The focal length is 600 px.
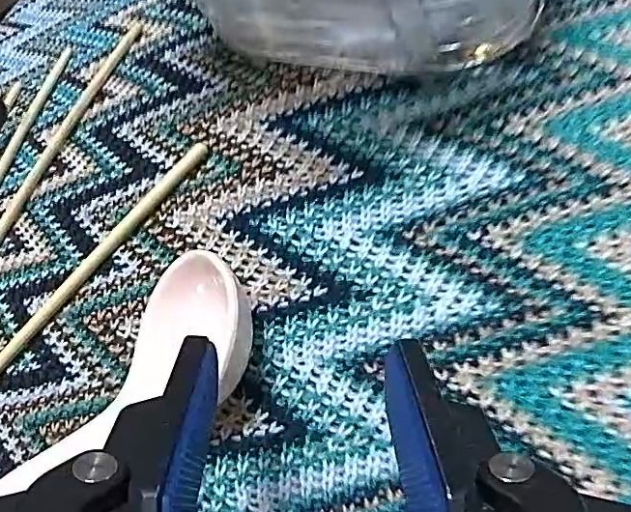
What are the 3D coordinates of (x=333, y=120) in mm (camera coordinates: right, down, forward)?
(7, -48, 206)

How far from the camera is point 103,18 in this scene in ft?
1.001

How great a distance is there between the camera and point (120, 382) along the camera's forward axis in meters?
0.186

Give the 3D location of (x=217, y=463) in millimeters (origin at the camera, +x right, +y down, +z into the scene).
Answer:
(-27, 59, 162)

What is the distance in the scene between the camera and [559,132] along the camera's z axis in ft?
0.563

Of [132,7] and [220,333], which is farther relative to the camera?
[132,7]

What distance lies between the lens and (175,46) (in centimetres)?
26.2

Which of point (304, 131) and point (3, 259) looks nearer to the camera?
point (304, 131)

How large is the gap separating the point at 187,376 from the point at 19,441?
0.125m

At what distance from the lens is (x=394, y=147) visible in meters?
0.192

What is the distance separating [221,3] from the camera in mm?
207

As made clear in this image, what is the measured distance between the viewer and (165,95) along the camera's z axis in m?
0.247

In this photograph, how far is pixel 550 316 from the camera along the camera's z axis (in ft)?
0.486

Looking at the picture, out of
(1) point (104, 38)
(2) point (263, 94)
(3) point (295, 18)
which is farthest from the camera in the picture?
(1) point (104, 38)

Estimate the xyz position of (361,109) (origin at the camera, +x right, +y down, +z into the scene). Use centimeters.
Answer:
(1.6, -5.1, 20.4)

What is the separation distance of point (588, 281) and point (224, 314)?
0.098m

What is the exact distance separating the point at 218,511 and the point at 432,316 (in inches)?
3.16

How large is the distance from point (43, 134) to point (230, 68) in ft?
0.348

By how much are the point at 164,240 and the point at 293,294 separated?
0.057m

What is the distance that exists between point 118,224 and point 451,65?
132 mm

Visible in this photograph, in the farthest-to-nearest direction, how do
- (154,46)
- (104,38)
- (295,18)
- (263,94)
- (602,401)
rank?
(104,38)
(154,46)
(263,94)
(295,18)
(602,401)

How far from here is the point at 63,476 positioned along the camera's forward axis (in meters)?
0.075

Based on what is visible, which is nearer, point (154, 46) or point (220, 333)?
point (220, 333)
